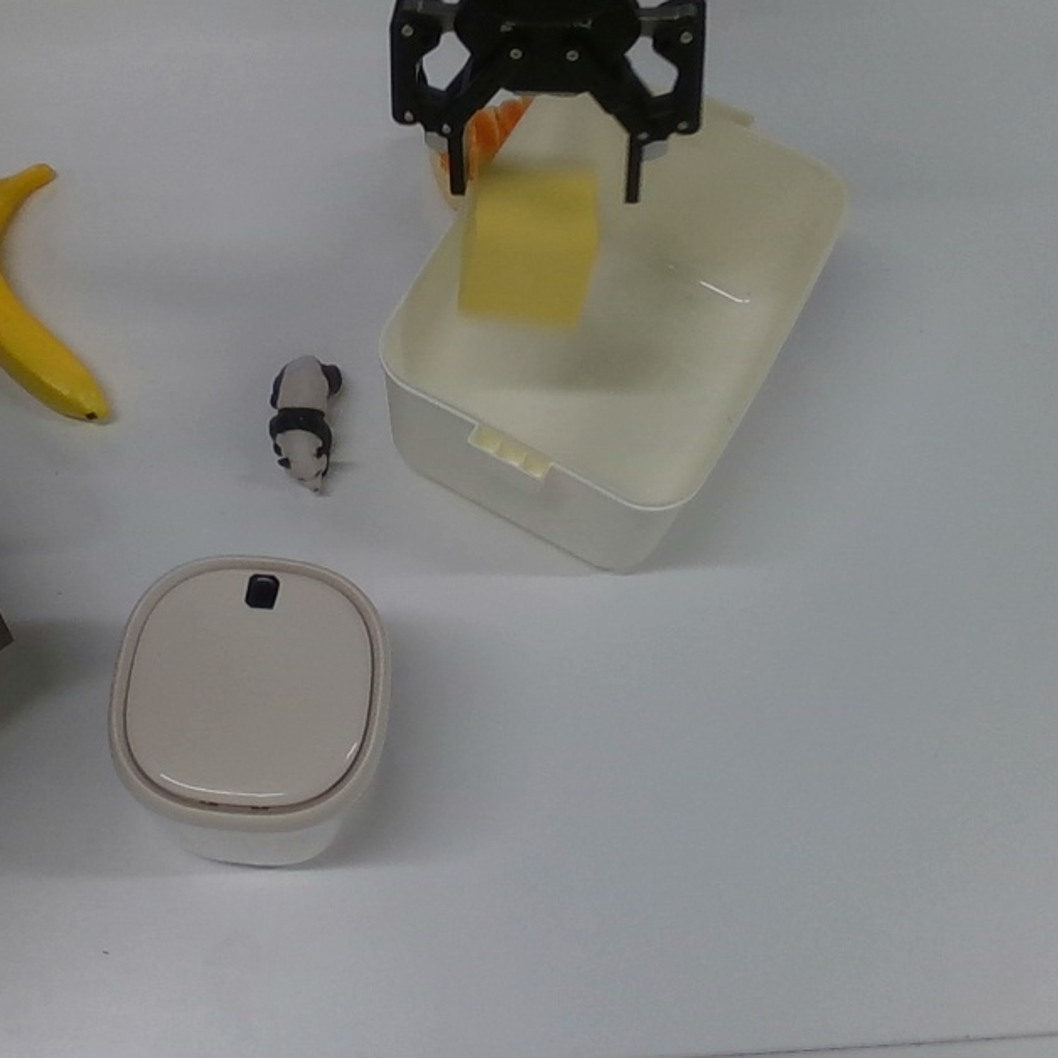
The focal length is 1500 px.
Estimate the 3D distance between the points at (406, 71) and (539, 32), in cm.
6.5
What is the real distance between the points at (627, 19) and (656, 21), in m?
0.014
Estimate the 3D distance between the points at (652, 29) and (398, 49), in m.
0.115
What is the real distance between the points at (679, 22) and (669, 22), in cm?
0.5
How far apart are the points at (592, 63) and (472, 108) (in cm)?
6.5
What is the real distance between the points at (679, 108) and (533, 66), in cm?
7.1
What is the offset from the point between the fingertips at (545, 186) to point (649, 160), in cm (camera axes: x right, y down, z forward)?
4.8, -0.7, -2.9
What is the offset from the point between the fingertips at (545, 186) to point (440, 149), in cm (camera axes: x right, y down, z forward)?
-5.3, -1.5, -1.7
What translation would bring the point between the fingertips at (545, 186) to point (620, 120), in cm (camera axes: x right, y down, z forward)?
3.1, -2.2, -5.1
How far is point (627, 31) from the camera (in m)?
0.666
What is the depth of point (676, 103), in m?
0.690
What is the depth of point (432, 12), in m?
0.680
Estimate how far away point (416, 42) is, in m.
0.685
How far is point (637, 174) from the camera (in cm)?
73.0
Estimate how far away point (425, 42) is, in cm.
68.5
